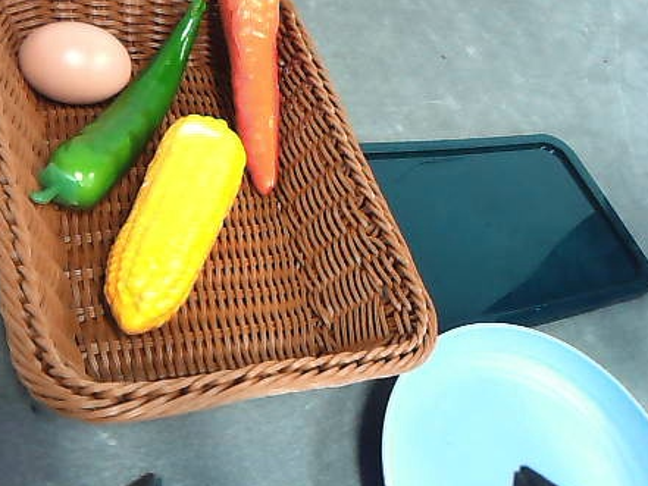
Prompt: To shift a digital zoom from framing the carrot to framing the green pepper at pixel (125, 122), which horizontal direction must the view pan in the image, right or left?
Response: left

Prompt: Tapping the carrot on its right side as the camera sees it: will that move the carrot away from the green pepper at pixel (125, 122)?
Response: no

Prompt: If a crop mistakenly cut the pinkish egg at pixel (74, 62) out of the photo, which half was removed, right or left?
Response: left

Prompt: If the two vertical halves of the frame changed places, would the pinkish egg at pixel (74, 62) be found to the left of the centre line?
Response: no

